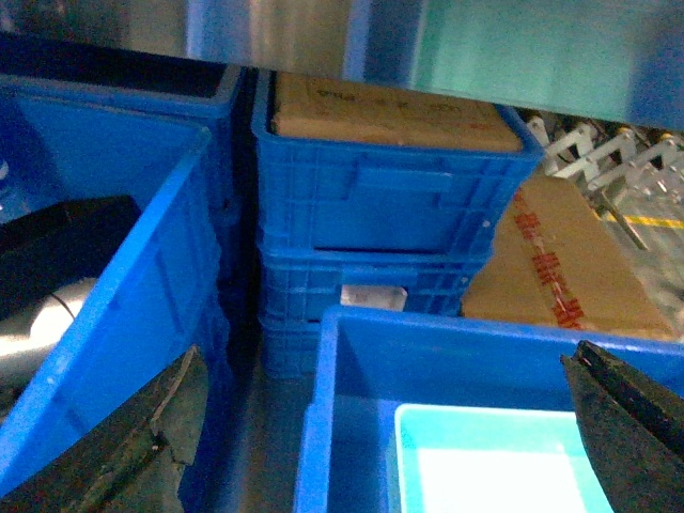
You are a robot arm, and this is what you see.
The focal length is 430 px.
<question>From this vantage point, how far off is the tub near column 491, row 465?</question>
<answer>approximately 53.8 centimetres</answer>
<question>the spot at column 274, row 361 or the spot at column 200, row 326 nearer to camera</question>
<answer>the spot at column 200, row 326</answer>
<question>Relative to the camera, is the spot at column 642, row 476 nearer than the spot at column 395, row 218? Yes or no?</question>
<answer>yes</answer>
<question>Depth estimate for the spot at column 483, row 296, please.</question>
<answer>approximately 75.2 centimetres</answer>
<question>Can you see whether the spot at column 155, row 329 or the spot at column 115, row 129 is farther from the camera?</question>
<answer>the spot at column 115, row 129</answer>
<question>Distance, the spot at column 395, row 218 to the tub near column 491, row 465?</question>
<answer>approximately 33.1 centimetres</answer>
